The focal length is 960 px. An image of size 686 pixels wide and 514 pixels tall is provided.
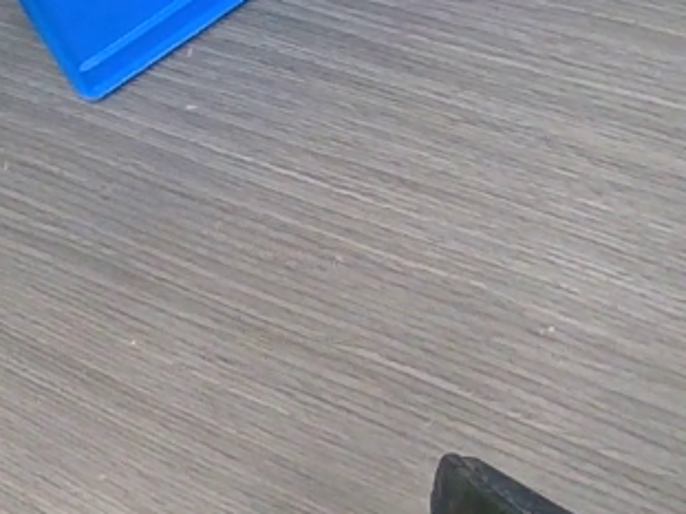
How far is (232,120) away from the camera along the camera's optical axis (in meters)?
0.367

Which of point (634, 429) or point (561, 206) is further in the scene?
point (561, 206)

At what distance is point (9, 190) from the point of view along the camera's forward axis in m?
0.367

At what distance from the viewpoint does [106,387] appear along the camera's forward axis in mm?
328

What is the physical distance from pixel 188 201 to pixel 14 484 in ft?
0.397

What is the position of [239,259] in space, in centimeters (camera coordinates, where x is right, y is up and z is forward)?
(-3.8, -0.1, 34.3)

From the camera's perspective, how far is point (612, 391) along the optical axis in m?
0.309

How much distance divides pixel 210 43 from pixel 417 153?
9.6 cm

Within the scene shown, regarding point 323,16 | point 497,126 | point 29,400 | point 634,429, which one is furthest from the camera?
point 323,16

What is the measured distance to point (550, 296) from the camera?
1.064 ft

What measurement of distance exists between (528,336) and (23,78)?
22.6cm

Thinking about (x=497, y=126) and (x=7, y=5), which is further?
(x=7, y=5)

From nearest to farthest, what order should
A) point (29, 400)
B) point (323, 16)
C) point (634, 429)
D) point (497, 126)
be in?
point (634, 429), point (29, 400), point (497, 126), point (323, 16)

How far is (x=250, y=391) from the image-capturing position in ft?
1.057

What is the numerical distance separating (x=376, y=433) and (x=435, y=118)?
0.117 metres

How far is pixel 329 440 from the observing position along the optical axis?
1.024 feet

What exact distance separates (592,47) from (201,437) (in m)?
0.192

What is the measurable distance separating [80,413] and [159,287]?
0.176 ft

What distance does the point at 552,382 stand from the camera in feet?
1.025

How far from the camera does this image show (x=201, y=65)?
0.378 m

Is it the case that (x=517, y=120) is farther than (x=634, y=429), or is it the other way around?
(x=517, y=120)

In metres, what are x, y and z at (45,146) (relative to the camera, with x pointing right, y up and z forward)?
(-0.119, 0.044, 0.373)

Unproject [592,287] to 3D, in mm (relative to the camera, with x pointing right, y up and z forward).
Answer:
(78, -11, 324)
